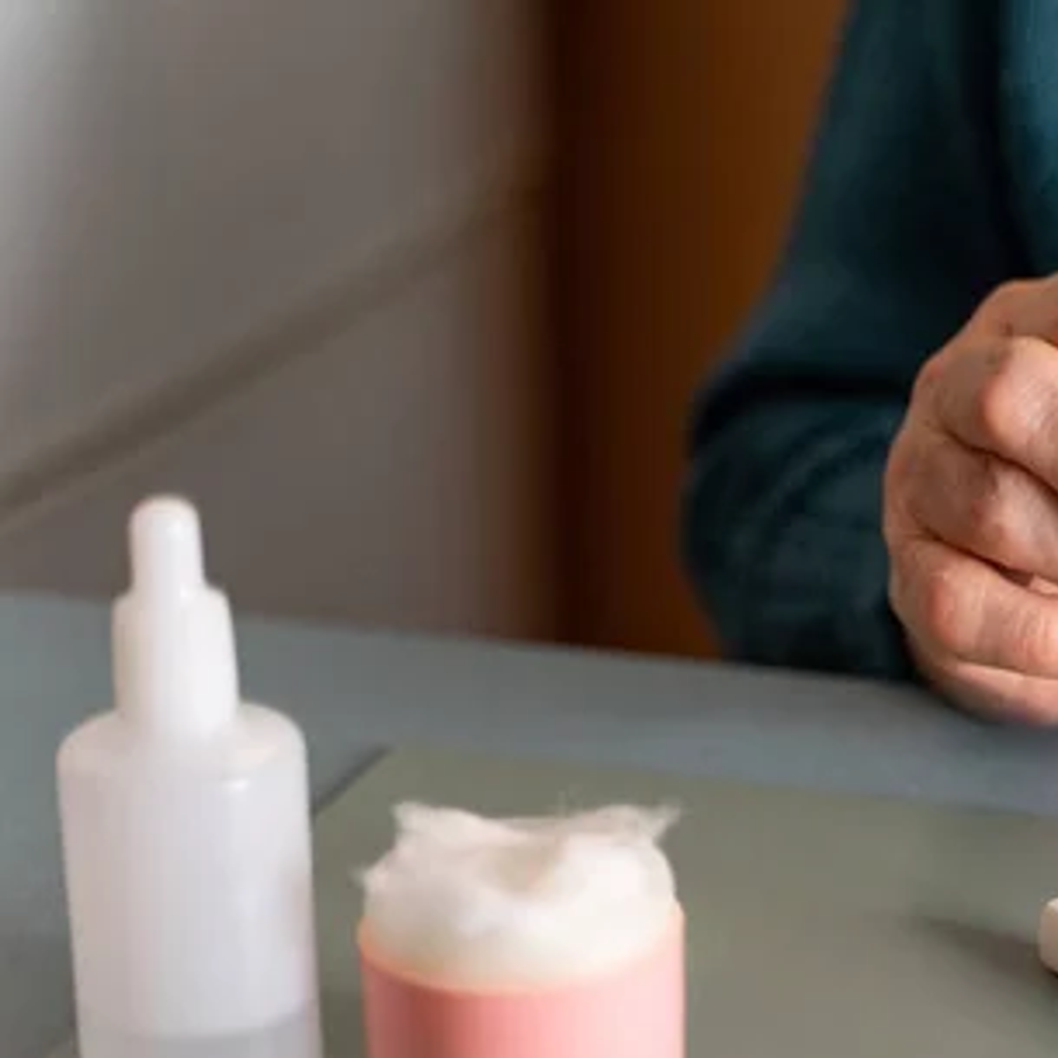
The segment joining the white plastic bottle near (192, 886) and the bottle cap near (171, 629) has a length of 0.054 meters.
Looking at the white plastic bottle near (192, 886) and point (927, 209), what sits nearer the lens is the white plastic bottle near (192, 886).
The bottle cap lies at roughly 0.732 meters from the camera.
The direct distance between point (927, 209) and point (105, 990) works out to 0.563 meters.
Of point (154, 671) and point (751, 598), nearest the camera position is point (154, 671).
